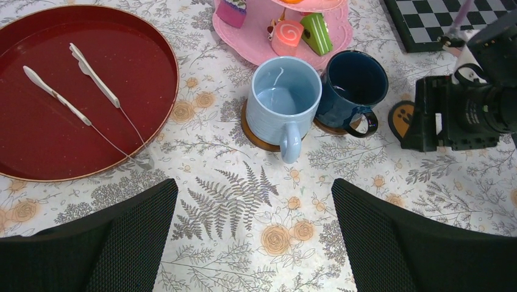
Which side of the frame, right or left, is free of the red tray @ (54, 150)?
Right
If a horizontal line sweeps up the photo from its bottom edge, which would it touch first, the dark-blue cup @ (354, 78) or the pink swirl pastry @ (288, 31)?
The dark-blue cup
If someone crossed the pink swirl pastry @ (288, 31) over to the gripper's opposite side, would it move left or right as seen by the camera?
Left
After mirroring the image top-to-bottom, is the dark-blue cup @ (354, 78) on the right or left side?
Right
